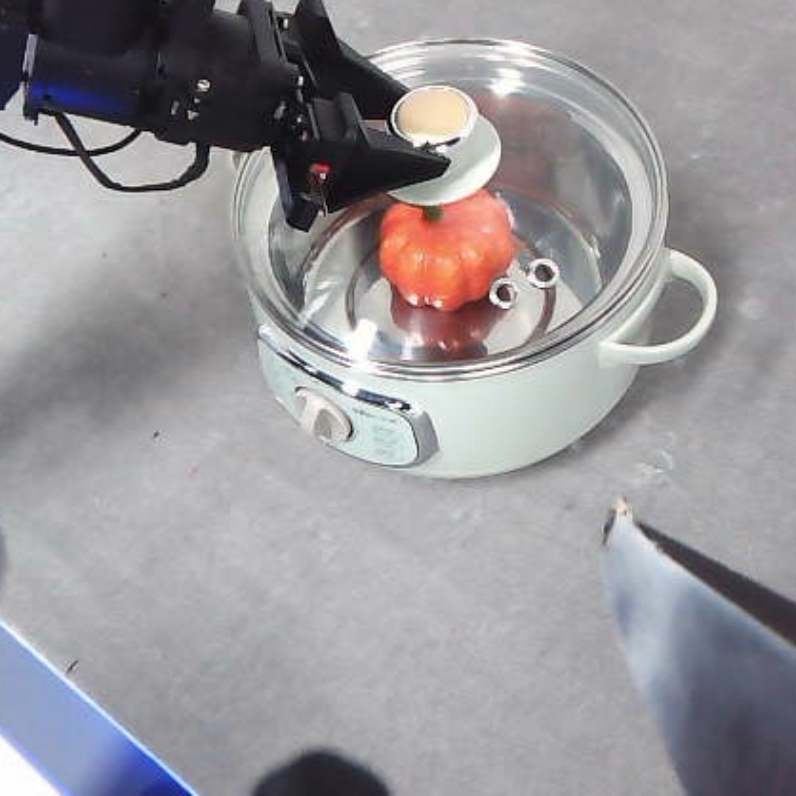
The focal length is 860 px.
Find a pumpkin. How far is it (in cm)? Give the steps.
Pixel: (446, 254)
Edge pixels: (379, 263), (515, 244)
Apparent span = √((515 - 379)² + (263 - 244)²) = 137 px
Physical span ≈ 8.3 cm
Depth = focal length × physical span / apparent span = 860 × 8.3 / 137 = 52.1 cm
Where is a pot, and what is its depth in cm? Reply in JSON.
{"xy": [478, 389], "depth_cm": 43.1}
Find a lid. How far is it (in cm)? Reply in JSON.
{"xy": [577, 179], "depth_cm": 53.2}
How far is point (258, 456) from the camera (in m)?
0.576
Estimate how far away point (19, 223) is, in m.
0.738
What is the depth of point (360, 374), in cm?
44.0
